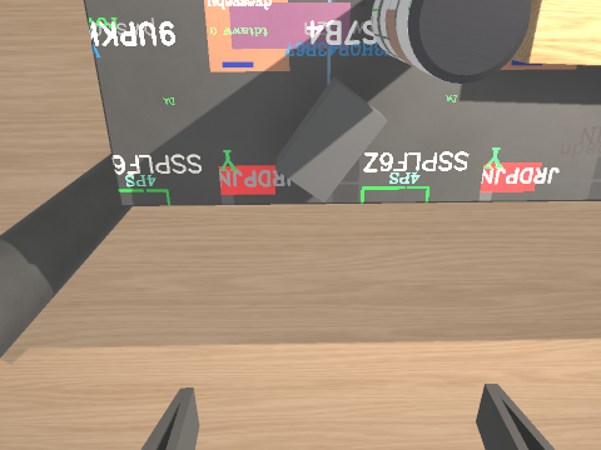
depth diff the block @ (329, 140) - the spot at pixel (477, 43): 119mm.
depth diff the spot at pixel (220, 369) - the can @ (455, 15): 981mm.
depth diff the spot at pixel (48, 184) - the spot at pixel (263, 79): 663mm.
depth diff the spot at pixel (329, 321) - the spot at pixel (129, 79): 788mm.
